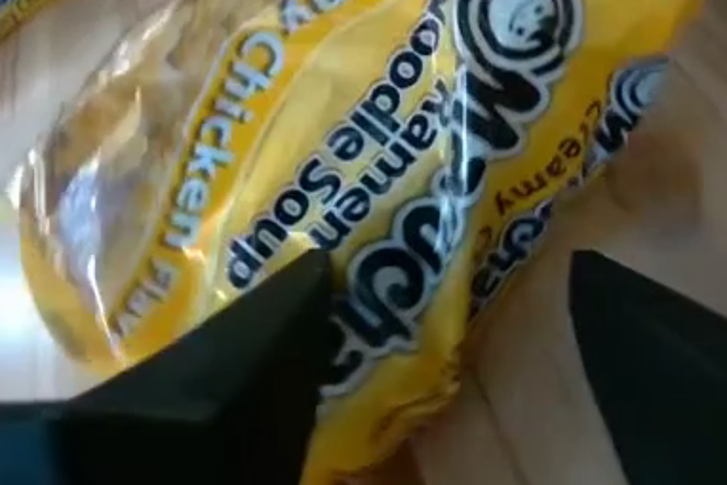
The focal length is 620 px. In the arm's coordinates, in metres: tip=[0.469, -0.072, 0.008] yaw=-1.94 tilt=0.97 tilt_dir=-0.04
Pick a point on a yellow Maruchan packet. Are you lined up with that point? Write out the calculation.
Yellow Maruchan packet: at (360, 170)
Where the gripper would land if lowered vertically: (460, 281)
Gap right in the picture ≈ -0.012 m
Gap up in the picture ≈ 0.016 m
Picture right, in the arm's axes = (cos(yaw), sin(yaw)) = (cos(-1.94), sin(-1.94)) = (-0.361, -0.933)
Picture up, in the arm's axes = (-sin(yaw), cos(yaw)) = (0.933, -0.361)
Move = gap right × picture right + gap up × picture up = -0.012 × (-0.361, -0.933) + 0.016 × (0.933, -0.361) = (0.019, 0.005) m
Target = tip + move = (0.469, -0.072) + (0.019, 0.005) = (0.488, -0.067) m
Length of the move = √(0.019² + 0.005²) = 0.01965 m
Lined up (within 0.02 m)? 0.01965 < 0.02, so yes
